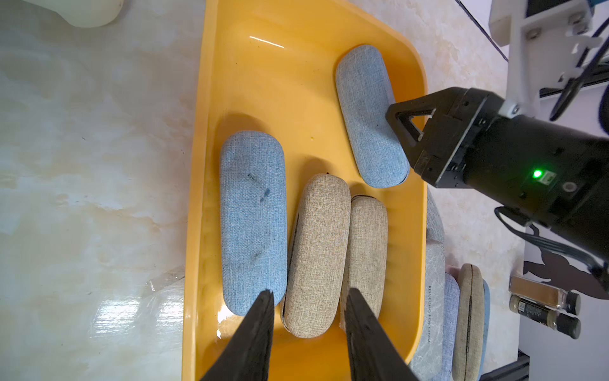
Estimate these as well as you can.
Operator: The yellow tray seen at (276, 45) within 47 centimeters of the fingers' ends? True or false?
Robot: True
Operator: I want to know the distance between the gripper fingertips and the blue case seen at (252, 163).
Robot: 12.3 centimeters
